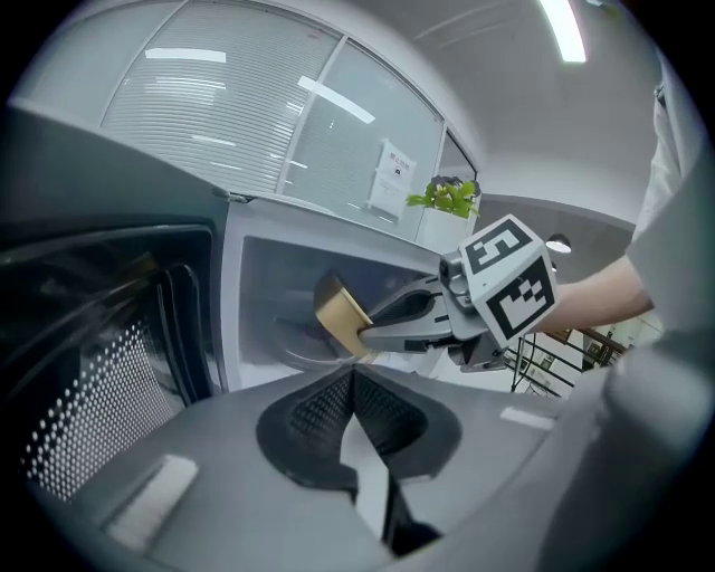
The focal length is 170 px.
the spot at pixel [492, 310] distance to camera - 10 cm
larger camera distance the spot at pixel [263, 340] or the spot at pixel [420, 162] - the spot at pixel [420, 162]
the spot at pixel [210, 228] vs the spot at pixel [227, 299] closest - the spot at pixel [210, 228]
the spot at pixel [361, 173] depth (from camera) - 91 cm
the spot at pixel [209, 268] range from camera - 8 cm
